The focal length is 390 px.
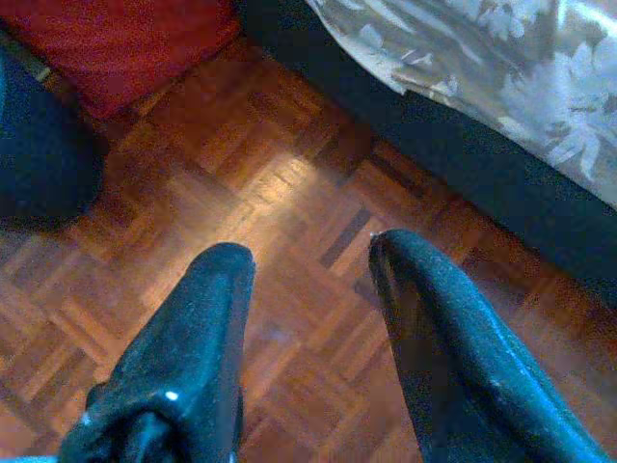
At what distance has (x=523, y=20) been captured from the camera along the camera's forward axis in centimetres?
31.7

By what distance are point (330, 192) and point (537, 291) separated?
1.332ft

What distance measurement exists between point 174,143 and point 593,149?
0.631 meters

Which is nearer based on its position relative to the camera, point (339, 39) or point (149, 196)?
point (339, 39)

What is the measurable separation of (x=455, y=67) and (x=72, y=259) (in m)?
0.681

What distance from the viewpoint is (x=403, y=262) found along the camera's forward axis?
82 mm

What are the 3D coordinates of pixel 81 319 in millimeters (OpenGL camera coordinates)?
(-401, -163, -684)

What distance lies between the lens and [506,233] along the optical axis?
2.257ft

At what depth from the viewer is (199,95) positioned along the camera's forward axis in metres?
0.720

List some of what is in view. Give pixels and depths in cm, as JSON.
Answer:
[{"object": "parquet floor", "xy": [289, 192], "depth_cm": 71.1}]

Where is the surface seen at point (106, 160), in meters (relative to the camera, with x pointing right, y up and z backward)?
(-0.371, 0.122, -0.711)

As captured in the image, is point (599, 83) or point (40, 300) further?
point (40, 300)

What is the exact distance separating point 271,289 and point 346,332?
5.95 inches

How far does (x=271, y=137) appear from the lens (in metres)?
0.720

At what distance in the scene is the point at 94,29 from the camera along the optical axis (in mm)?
532

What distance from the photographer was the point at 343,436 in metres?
0.664

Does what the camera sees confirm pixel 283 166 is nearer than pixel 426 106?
No

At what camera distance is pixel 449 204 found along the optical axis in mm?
700
